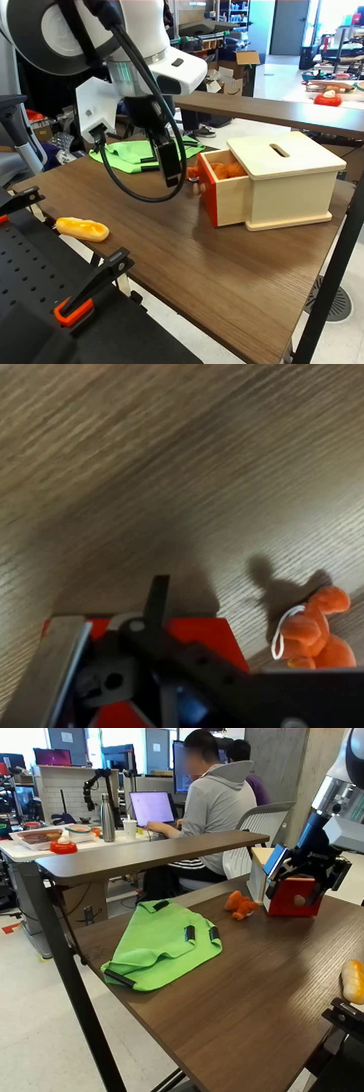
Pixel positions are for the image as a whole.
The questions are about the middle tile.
**Of the point at (345, 490) and the point at (279, 390), which is a longer way from the camera? Answer in a sentence.**
Between the point at (345, 490) and the point at (279, 390), the object deeper in the scene is the point at (345, 490).

**For the point at (54, 583) and the point at (121, 401), which is farther from the camera? Answer in a sentence.**
For the point at (54, 583) versus the point at (121, 401), the deeper object is the point at (54, 583).

**Between the point at (345, 490) and the point at (347, 658), what's the distance? Answer in a sentence.**
Going straight from the point at (345, 490) to the point at (347, 658) covers 110 mm.

